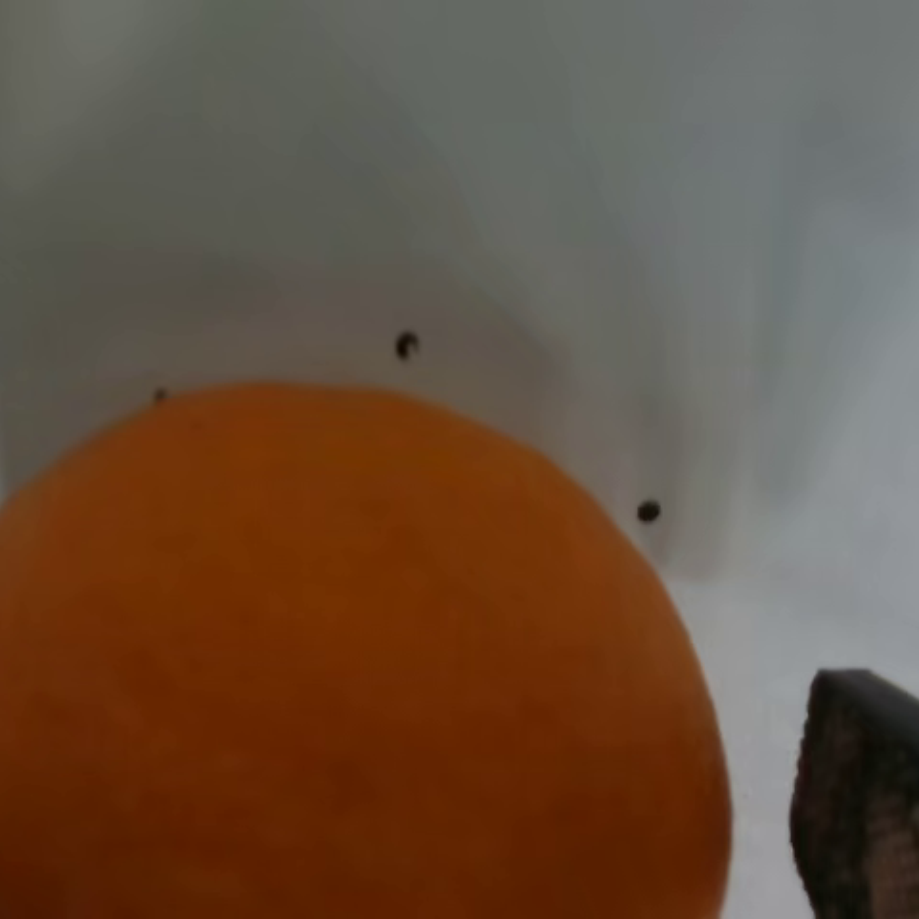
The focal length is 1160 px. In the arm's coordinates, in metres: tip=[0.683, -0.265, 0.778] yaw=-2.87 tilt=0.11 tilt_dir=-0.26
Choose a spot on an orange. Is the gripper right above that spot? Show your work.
Orange: at (328, 671)
Where the gripper would land: (353, 751)
Gap right in the picture ≈ -0.001 m
Gap up in the picture ≈ 0.017 m
Picture right, in the arm's axes = (cos(yaw), sin(yaw)) = (cos(-2.87), sin(-2.87)) = (-0.963, -0.268)
Picture up, in the arm's axes = (-sin(yaw), cos(yaw)) = (0.268, -0.963)
Move = gap right × picture right + gap up × picture up = -0.001 × (-0.963, -0.268) + 0.017 × (0.268, -0.963) = (0.006, -0.016) m
Goal = tip + move = (0.683, -0.265) + (0.006, -0.016) = (0.689, -0.281) m
Distance to move = √(0.006² + (-0.016)²) = 0.017 m
Lined up (within 0.02 m)? 0.017 < 0.02, so yes
